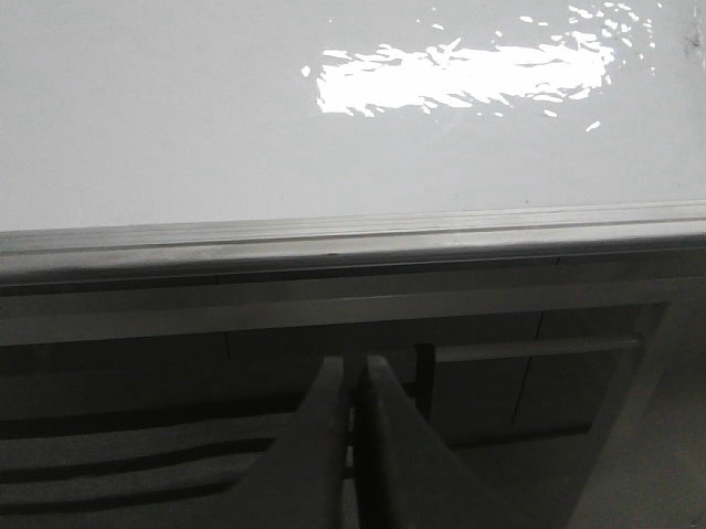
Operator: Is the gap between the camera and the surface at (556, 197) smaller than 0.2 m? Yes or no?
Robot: No
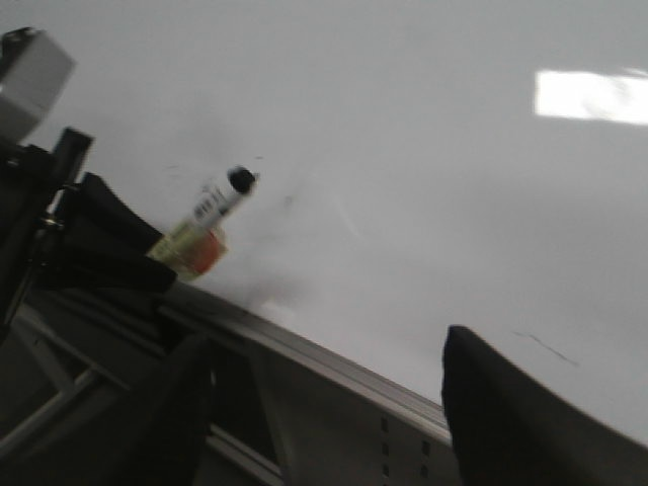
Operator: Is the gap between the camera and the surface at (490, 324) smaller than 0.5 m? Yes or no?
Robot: Yes
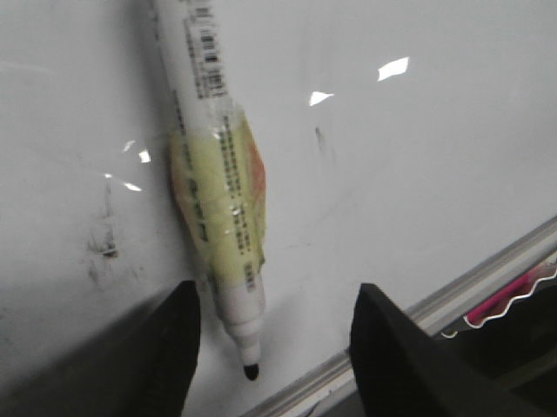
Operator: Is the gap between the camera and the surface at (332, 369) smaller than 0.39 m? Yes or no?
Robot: Yes
